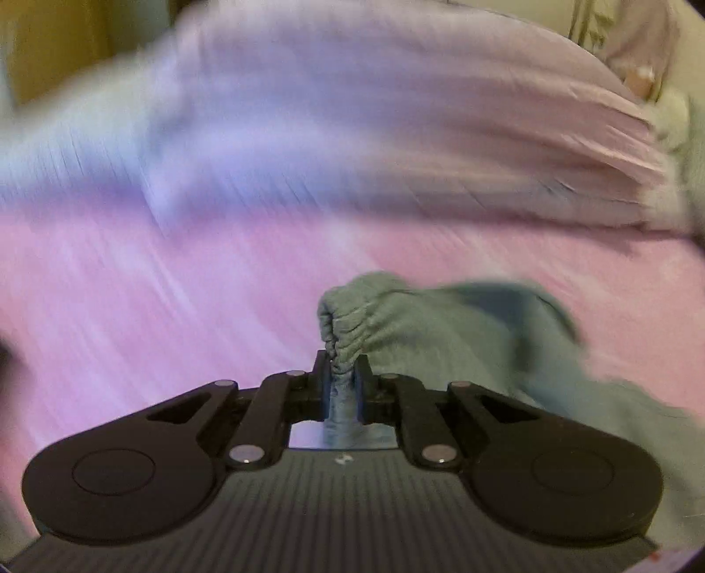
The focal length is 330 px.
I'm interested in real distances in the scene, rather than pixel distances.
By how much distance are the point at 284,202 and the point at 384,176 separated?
0.404ft

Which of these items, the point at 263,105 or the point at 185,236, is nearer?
the point at 263,105

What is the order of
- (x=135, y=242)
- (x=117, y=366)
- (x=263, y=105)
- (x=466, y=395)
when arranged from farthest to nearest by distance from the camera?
1. (x=135, y=242)
2. (x=263, y=105)
3. (x=117, y=366)
4. (x=466, y=395)

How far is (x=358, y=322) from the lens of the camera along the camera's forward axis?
16.6 centimetres

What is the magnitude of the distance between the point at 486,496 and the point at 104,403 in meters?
0.323

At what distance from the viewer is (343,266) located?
0.345 metres

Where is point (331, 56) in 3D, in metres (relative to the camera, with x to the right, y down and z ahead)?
(-0.012, -0.225, 0.275)

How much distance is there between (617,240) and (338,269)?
46.9 centimetres

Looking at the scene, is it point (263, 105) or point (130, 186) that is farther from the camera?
point (130, 186)

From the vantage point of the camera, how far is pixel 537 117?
0.290 meters

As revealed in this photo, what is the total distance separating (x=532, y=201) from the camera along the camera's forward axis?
366mm

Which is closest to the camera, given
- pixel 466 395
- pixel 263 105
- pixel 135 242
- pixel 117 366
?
pixel 466 395

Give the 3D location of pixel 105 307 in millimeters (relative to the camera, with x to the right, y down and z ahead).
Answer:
(-266, 29, 298)

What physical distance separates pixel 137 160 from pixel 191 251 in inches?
6.03

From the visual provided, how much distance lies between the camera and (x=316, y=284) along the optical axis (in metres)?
0.330

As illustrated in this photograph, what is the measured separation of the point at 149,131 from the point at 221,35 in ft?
0.508

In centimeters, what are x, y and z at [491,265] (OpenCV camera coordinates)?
(17.3, -1.8, 35.8)

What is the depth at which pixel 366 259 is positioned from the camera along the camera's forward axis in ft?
1.154

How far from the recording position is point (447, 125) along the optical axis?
31.8 centimetres

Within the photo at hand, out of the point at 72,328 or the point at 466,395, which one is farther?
the point at 72,328

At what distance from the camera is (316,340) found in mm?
294

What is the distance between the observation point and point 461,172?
348 mm

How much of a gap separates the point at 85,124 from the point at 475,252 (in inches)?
22.47
